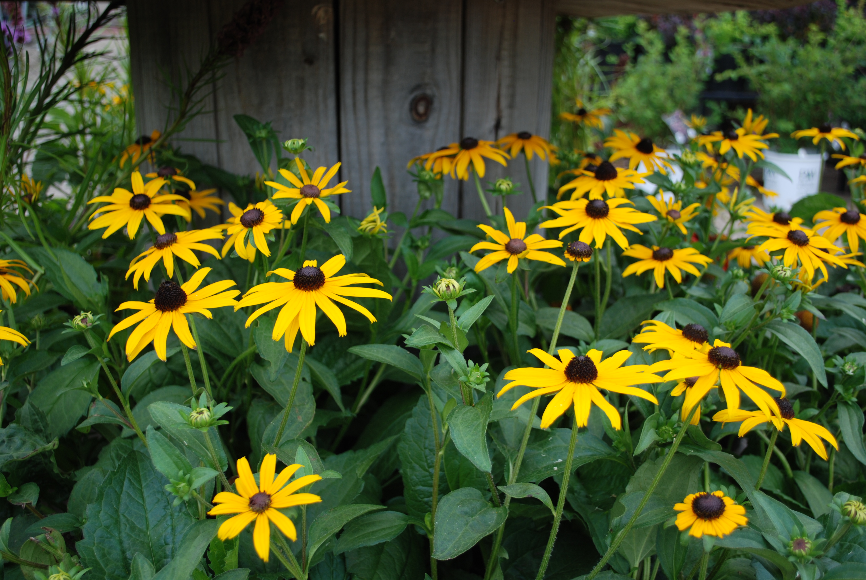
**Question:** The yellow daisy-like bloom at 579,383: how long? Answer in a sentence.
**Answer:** The estimated length of the yellow daisy-like bloom at 579,383 is 3.1 inches.

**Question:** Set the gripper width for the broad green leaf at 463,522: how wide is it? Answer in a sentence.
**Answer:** For the broad green leaf at 463,522, the width is 1.2 inches.

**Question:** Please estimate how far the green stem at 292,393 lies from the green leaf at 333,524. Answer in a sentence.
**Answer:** As the crow flies, the green stem at 292,393 to the green leaf at 333,524 is 3.0 inches.

